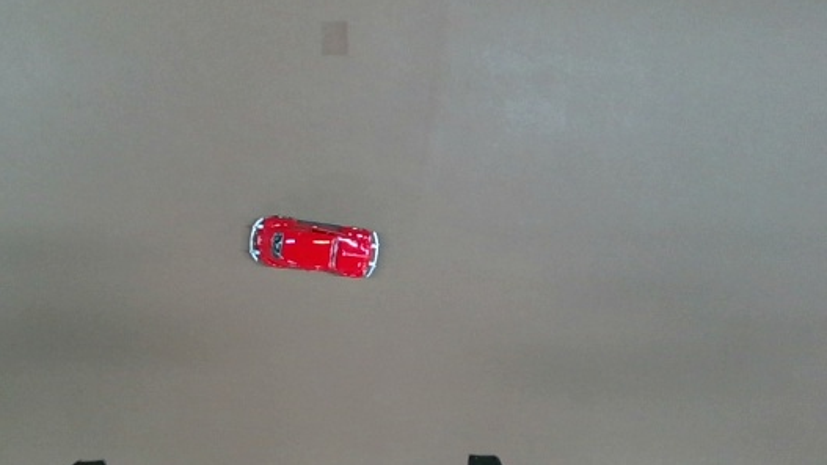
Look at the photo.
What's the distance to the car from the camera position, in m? 0.544 m
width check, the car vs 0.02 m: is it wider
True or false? true
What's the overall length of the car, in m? 0.118 m
